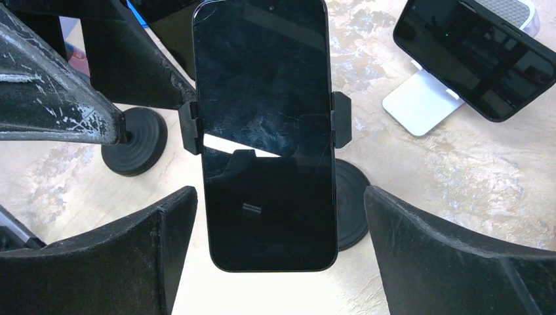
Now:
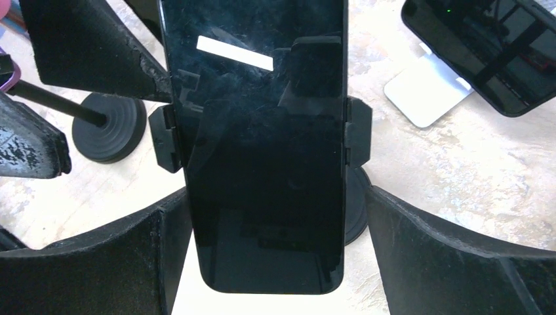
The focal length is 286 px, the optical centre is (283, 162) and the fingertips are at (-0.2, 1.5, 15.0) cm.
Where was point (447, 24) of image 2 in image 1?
[447, 47]
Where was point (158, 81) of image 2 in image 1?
[184, 93]
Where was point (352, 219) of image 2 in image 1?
[353, 223]
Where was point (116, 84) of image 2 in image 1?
[151, 97]
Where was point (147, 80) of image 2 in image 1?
[176, 92]
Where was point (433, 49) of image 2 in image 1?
[423, 65]
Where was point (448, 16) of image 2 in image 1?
[448, 40]
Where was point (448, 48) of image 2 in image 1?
[441, 66]
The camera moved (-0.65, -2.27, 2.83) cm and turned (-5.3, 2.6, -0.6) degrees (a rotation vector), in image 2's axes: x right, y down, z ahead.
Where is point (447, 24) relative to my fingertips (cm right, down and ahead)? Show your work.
Same point in image 1: (447, 47)
Lens distortion: small
With the camera's turn undone = (447, 47) rotated by (5.3, -2.6, 0.6) degrees = (438, 20)
Parallax in x = 438 − 447 = -9 px, too small to triangulate
Estimated depth ≈ 25.6 cm
Right of the camera ≈ 14.9 cm
Down from the camera ≈ -12.5 cm
From the fingertips = (right, down, depth) − fingertips = (14.9, -12.5, 25.6) − (-0.2, 1.5, 15.0) = (15.1, -14.0, 10.6) cm
Between the fingers? no
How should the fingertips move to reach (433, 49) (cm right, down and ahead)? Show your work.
Same point in image 1: (423, 65)
Lens distortion: small
With the camera's turn undone = (423, 65) rotated by (5.3, -2.6, 0.6) degrees = (413, 38)
Parallax in x = 413 − 433 = -20 px
Pixels from centre = 413 − 283 = 130 px
Depth = (focal length × move right − pixels from centre × move ahead) ÷ parallax = (286 × (-0.65) − 130 × 2.83) ÷ (-20) = (-185.9 − 367.9) ÷ (-20) = -553.8 ÷ (-20) = 27.7 cm
Right of the camera ≈ 14.7 cm
Down from the camera ≈ -11.1 cm
From the fingertips = (right, down, depth) − fingertips = (14.7, -11.1, 27.7) − (-0.2, 1.5, 15.0) = (14.9, -12.6, 12.7) cm
Between the fingers? no
